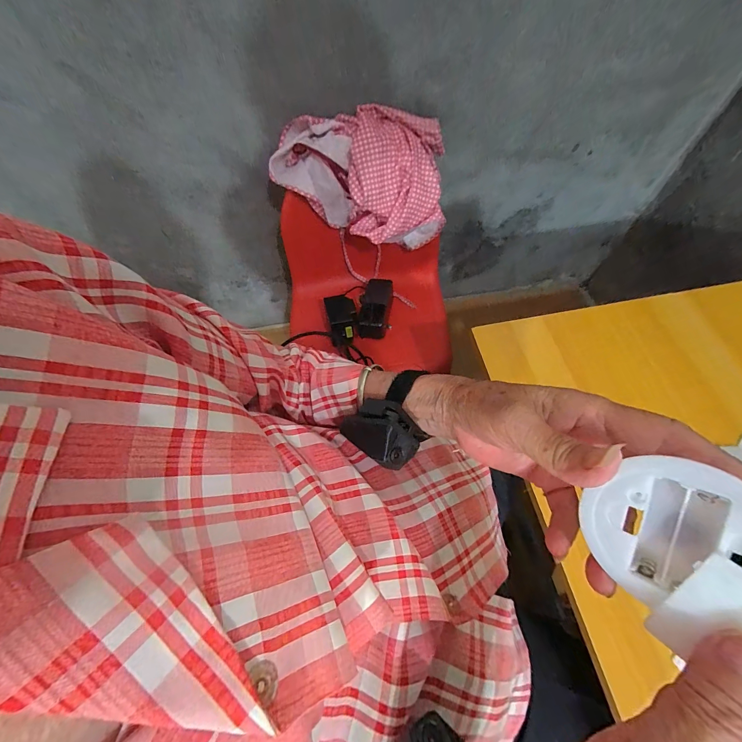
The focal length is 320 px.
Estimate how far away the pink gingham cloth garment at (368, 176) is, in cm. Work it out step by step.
Edge pixels: (269, 176), (440, 176)
Actual span ~ 31.0 cm
Apparent span = 440 - 269 = 171 px
Depth = focal length * actual span / apparent span = 320 * 31.0 / 171 = 58.0 cm
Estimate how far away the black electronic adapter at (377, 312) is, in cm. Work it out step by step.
Edge pixels: (378, 278), (370, 338)
Actual span ~ 13.0 cm
Apparent span = sqrt((378 - 370)**2 + (338 - 278)**2) = 61 px
Depth = focal length * actual span / apparent span = 320 * 13.0 / 61 = 68.2 cm
